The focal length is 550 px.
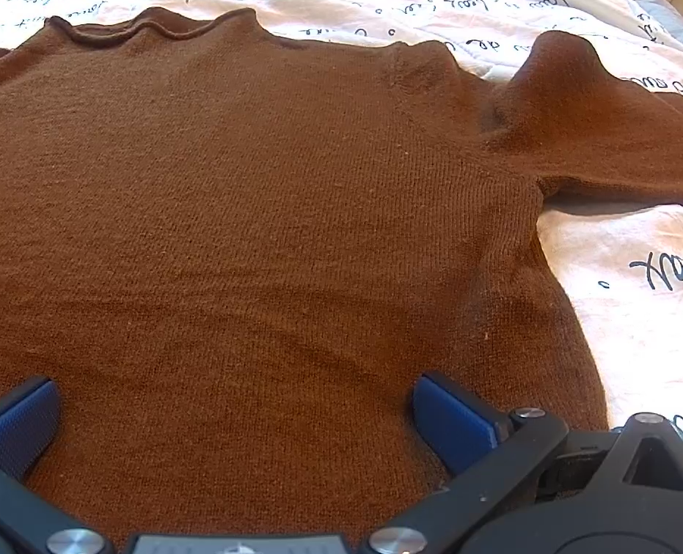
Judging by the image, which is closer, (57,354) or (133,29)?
(57,354)

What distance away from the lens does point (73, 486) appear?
0.376 ft

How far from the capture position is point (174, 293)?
16.5 cm

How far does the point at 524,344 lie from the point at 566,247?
0.195ft

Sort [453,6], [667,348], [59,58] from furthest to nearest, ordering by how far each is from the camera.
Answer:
[453,6], [59,58], [667,348]

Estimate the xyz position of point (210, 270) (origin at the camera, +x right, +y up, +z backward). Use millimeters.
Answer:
(-42, 2, -174)

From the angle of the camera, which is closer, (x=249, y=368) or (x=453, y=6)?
(x=249, y=368)

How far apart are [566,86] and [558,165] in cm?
6.4

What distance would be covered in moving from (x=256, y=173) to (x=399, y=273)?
7.9 cm

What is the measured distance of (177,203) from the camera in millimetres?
200

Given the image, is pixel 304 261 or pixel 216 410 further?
pixel 304 261

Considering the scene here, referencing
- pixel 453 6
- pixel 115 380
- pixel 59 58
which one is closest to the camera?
pixel 115 380

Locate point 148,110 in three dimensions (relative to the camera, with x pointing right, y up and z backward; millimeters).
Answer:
(-97, 86, -259)

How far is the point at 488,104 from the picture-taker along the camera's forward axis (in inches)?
10.77

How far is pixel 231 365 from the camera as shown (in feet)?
0.481

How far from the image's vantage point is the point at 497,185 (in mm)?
209

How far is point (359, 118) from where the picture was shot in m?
0.261

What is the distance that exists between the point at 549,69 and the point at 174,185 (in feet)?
0.637

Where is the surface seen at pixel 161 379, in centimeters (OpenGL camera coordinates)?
(-4.8, -2.8, -14.1)

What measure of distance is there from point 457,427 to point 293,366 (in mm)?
51

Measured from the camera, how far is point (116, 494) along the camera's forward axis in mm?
115

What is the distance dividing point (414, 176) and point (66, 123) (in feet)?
0.578

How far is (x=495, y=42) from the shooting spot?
1.207 ft
